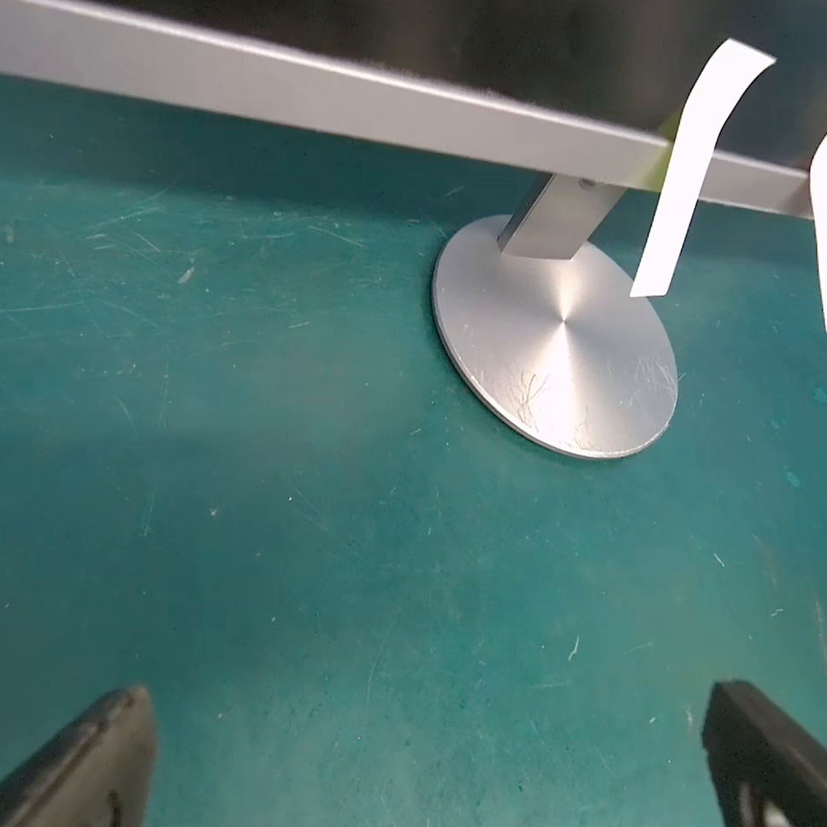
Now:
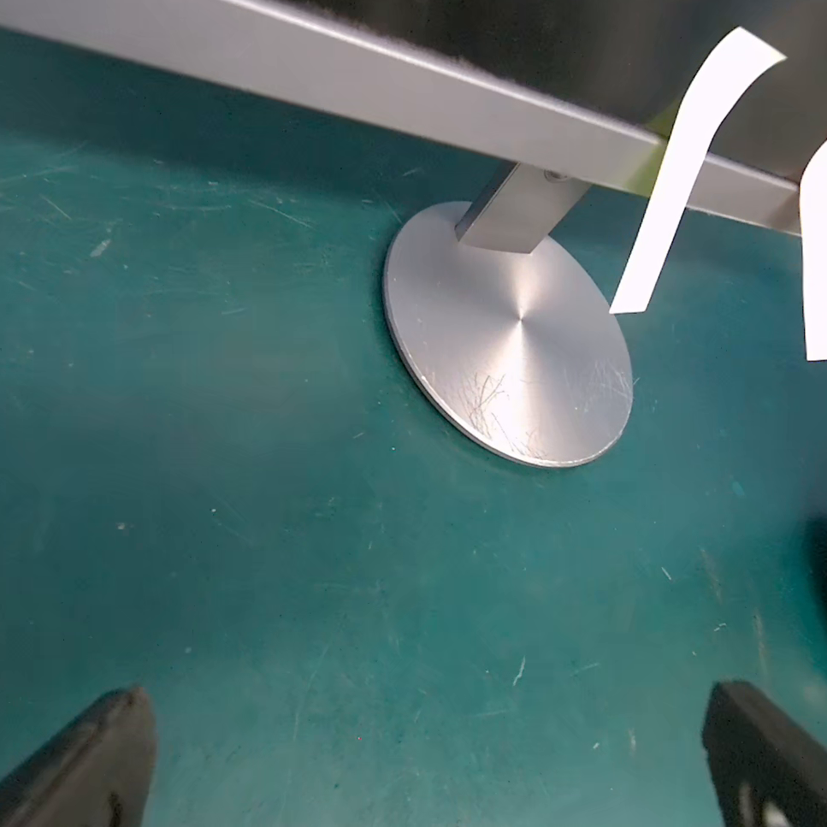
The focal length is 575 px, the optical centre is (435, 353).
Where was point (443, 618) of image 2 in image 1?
[499, 597]
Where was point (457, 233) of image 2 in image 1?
[500, 244]
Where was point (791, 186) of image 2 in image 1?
[801, 174]
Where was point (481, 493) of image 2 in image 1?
[532, 483]
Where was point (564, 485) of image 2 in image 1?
[612, 475]
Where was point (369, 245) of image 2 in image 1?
[418, 260]
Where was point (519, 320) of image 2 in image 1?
[562, 321]
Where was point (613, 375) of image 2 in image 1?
[657, 370]
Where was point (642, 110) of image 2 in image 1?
[650, 118]
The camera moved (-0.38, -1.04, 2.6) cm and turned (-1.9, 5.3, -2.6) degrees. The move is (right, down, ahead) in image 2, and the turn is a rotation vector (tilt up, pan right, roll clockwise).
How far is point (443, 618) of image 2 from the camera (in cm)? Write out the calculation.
In image 1: (499, 597)
Lens distortion: small, but non-square pixels can throw off triangulation
Depth by eye ≈ 27.5 cm
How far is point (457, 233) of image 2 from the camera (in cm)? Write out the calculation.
In image 1: (500, 244)
Lens distortion: small
Corrected for the turn = (500, 244) rotated by (1.9, -5.3, 2.6) degrees = (452, 227)
Parallax in y = 227 - 233 = -6 px, too small to triangulate
Depth by eye ≈ 38.1 cm
